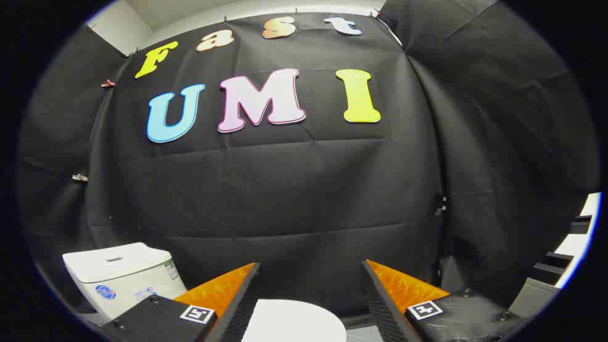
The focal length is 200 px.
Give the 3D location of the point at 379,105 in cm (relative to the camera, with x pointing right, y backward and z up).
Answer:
(33.2, -81.2, 34.1)

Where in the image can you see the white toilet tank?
[117, 276]

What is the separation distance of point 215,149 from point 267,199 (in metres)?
0.313

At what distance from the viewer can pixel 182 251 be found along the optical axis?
67.2 centimetres

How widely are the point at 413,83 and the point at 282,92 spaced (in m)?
0.639

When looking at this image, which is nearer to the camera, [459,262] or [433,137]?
[459,262]

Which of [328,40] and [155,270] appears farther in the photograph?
[328,40]

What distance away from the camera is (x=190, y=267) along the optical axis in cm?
66.1

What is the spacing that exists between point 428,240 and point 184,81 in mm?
1462

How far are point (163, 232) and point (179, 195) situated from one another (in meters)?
0.211

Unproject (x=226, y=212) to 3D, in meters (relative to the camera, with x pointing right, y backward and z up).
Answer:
(-0.296, -0.716, -0.177)

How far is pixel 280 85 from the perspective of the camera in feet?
2.672

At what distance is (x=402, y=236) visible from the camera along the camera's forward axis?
2.362 feet

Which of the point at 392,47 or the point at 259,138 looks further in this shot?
the point at 392,47

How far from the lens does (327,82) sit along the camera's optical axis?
2.703 ft

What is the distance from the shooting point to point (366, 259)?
702 mm

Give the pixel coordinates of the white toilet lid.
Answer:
(287, 338)

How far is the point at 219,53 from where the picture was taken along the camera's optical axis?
2.781 feet

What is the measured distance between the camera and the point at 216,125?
774 millimetres
